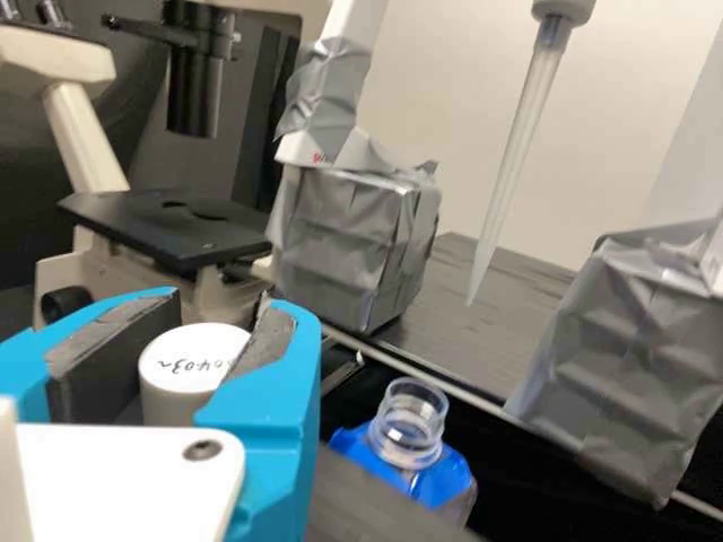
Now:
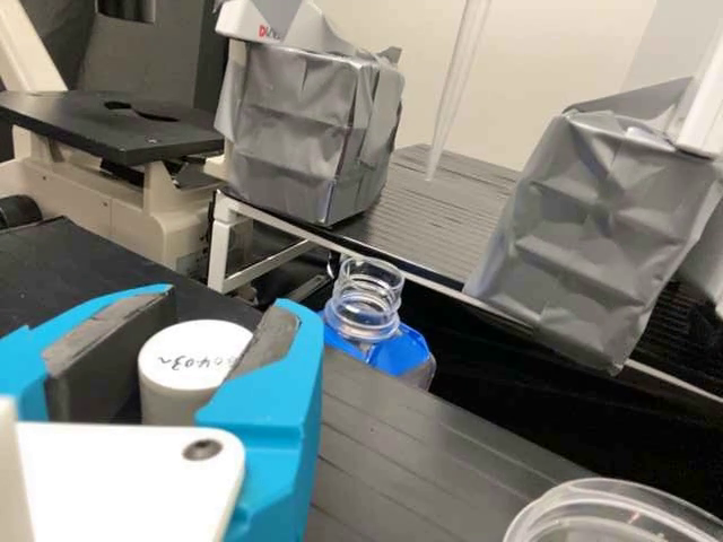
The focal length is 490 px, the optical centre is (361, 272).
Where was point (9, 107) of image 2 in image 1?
[75, 209]
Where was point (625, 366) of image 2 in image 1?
[670, 499]
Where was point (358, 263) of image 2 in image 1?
[403, 383]
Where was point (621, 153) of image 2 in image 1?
[659, 293]
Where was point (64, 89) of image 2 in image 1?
[127, 189]
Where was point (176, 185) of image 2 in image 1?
[223, 280]
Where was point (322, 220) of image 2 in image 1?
[363, 328]
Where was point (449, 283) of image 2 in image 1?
[489, 398]
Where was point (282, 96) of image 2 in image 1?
[331, 214]
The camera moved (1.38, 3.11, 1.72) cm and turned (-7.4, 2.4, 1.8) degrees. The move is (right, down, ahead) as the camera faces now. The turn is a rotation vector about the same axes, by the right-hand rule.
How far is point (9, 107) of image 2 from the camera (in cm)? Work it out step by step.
In image 1: (75, 209)
Lens distortion: small
Without the rotation = (75, 209) rotated by (7.4, -2.4, -1.8) degrees = (36, 151)
Disparity in y = 151 − 107 = 44 px
Pixels from centre = 151 − 272 = -121 px
Depth = (focal length × move down − pixels from centre × move ahead) / disparity = (490 × 3.11 − (-121) × 1.72) / 44 = (1523.9 − (-208.12)) / 44 = 1732.02 / 44 = 39.4 cm
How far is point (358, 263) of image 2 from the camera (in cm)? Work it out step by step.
In image 1: (403, 383)
Lens distortion: small
Without the rotation = (403, 383) rotated by (7.4, -2.4, -1.8) degrees = (384, 317)
Disparity in y = 317 − 263 = 54 px
Pixels from centre = 317 − 272 = 45 px
Depth = (focal length × move down − pixels from centre × move ahead) / disparity = (490 × 3.11 − 45 × 1.72) / 54 = (1523.9 − 77.4) / 54 = 1446.5 / 54 = 26.8 cm
